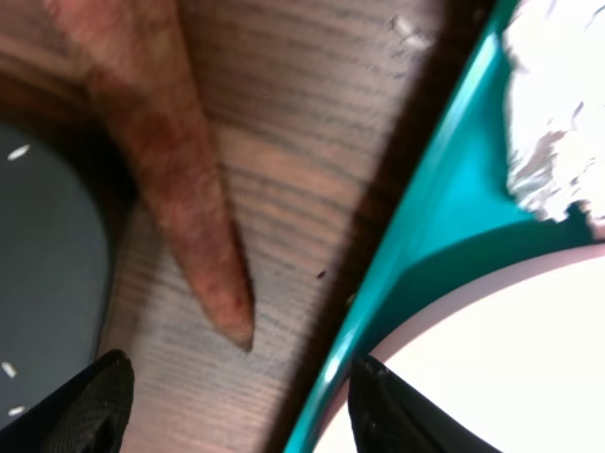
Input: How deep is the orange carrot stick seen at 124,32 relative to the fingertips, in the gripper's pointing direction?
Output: About 2.4 centimeters, forward only.
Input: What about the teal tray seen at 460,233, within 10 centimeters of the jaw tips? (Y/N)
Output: Y
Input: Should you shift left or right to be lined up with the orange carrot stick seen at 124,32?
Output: Easy: left.
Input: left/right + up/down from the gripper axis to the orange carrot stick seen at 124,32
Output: You'd move 2.4 centimeters to the left and 7.2 centimeters up.
